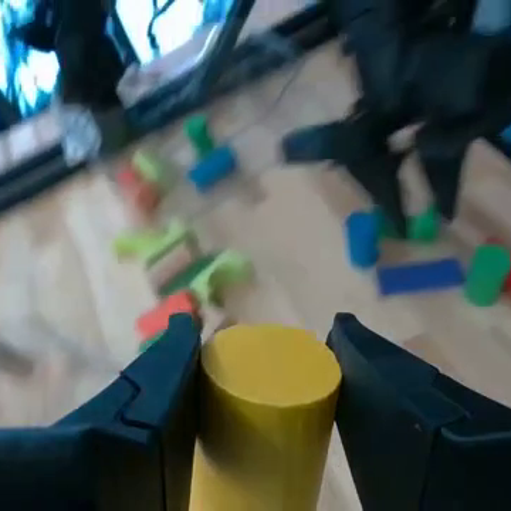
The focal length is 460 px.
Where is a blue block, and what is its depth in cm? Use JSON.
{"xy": [216, 168], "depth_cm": 56.8}
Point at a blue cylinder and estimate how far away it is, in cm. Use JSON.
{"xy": [364, 222], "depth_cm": 41.9}
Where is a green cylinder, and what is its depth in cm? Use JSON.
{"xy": [490, 267], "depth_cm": 36.4}
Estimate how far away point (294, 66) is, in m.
0.67
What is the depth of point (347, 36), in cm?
30.7
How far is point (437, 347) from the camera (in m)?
0.40
